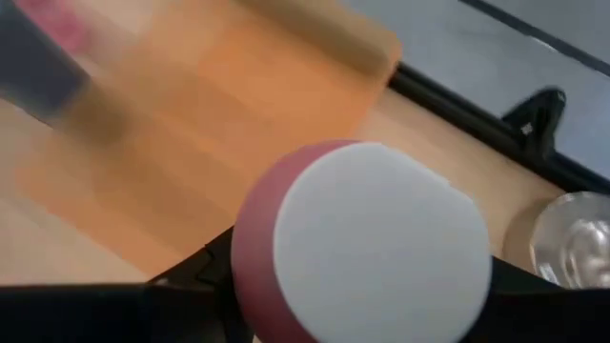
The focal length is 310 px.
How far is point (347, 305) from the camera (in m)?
0.051
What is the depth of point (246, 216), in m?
0.074
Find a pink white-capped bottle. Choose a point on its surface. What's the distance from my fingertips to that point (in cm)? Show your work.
Where the fingertips would meet: pixel (333, 222), depth ≈ 10.9 cm
Pink white-capped bottle: pixel (363, 243), depth ≈ 5.5 cm
Forward = object depth - fingertip depth = 5.5 - 10.9 = -5.4 cm
Right of the fingertips ≈ 0.0 cm
Down from the fingertips ≈ -0.5 cm
Total distance = √(forward² + right² + down²) = √((-5.4)² + 0.0² + (-0.5)²) = 5.4 cm
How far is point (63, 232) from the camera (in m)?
0.257
